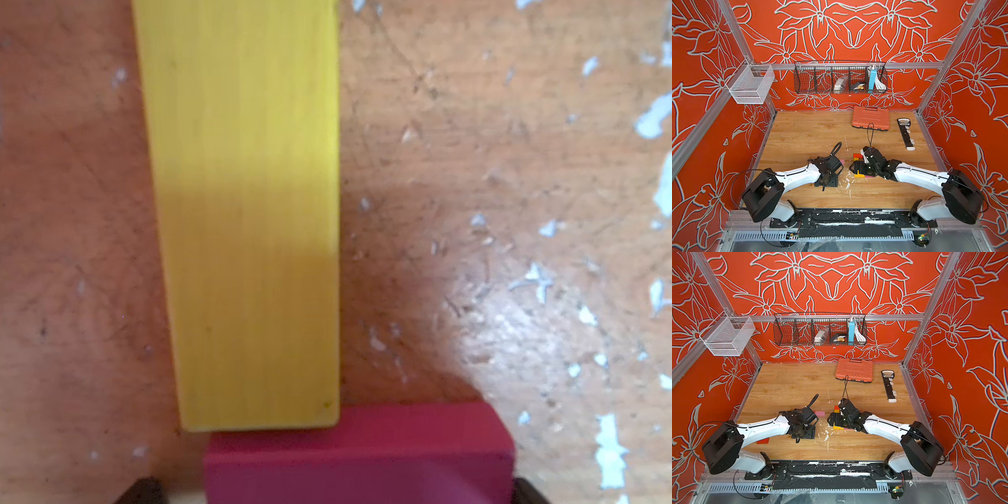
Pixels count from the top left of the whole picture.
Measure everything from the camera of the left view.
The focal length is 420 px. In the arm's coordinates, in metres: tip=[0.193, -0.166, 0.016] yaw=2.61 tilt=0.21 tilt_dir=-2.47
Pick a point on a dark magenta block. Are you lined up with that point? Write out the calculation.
Dark magenta block: at (354, 493)
Spot straight below the gripper: (328, 499)
Error right in the image ≈ 0.004 m
Error up in the image ≈ 0.013 m
Image right, in the arm's axes = (cos(yaw), sin(yaw)) = (cos(2.61), sin(2.61)) = (-0.862, 0.507)
Image up, in the arm's axes = (-sin(yaw), cos(yaw)) = (-0.507, -0.862)
Move = error right × image right + error up × image up = 0.004 × (-0.862, 0.507) + 0.013 × (-0.507, -0.862) = (-0.010, -0.009) m
Target = tip + move = (0.193, -0.166) + (-0.010, -0.009) = (0.183, -0.175) m
Length of the move = √((-0.010)² + (-0.009)²) = 0.013 m
Lined up (within 0.02 m)? 0.013 < 0.02, so yes
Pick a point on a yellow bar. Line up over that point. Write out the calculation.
Yellow bar: at (248, 157)
Spot straight below the gripper: (328, 499)
Error right in the image ≈ -0.013 m
Error up in the image ≈ 0.071 m
Image right, in the arm's axes = (cos(yaw), sin(yaw)) = (cos(2.61), sin(2.61)) = (-0.862, 0.507)
Image up, in the arm's axes = (-sin(yaw), cos(yaw)) = (-0.507, -0.862)
Move = error right × image right + error up × image up = -0.013 × (-0.862, 0.507) + 0.071 × (-0.507, -0.862) = (-0.025, -0.068) m
Target = tip + move = (0.193, -0.166) + (-0.025, -0.068) = (0.168, -0.234) m
Length of the move = √((-0.025)² + (-0.068)²) = 0.072 m
Lined up before the move (within 0.02 m)? 0.072 ≥ 0.02, so no
